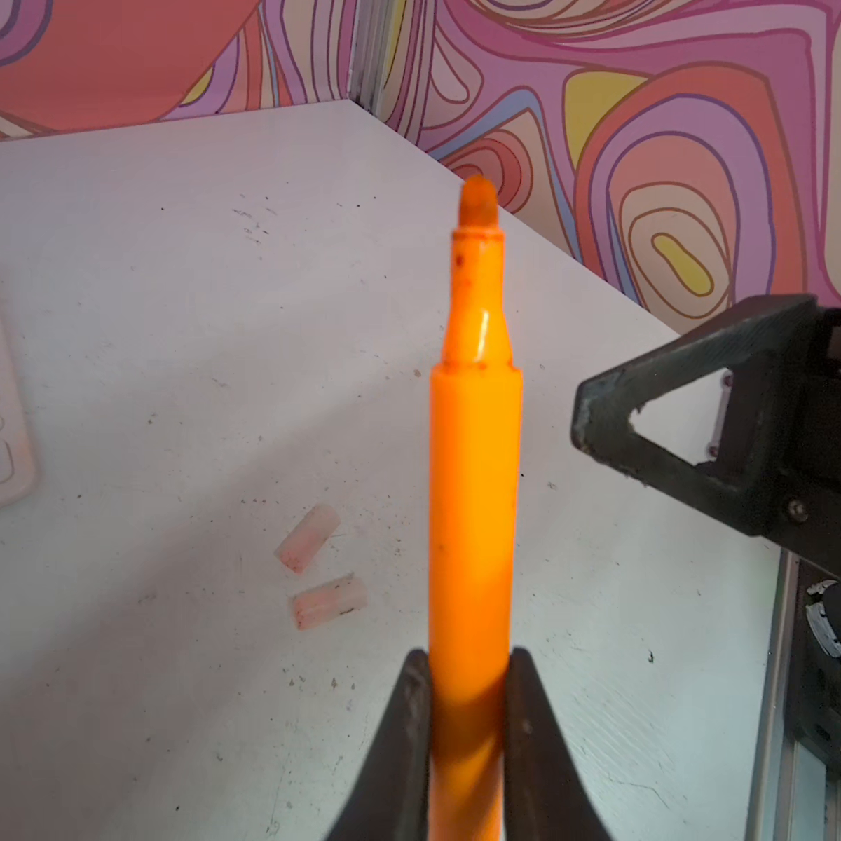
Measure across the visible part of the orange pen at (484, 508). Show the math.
True size ≈ 1.4 cm
Edges: (430, 508), (515, 508)
Apparent size = 515 - 430 = 85 px
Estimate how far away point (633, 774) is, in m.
0.256
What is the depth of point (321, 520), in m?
0.276
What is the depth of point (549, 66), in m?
0.566
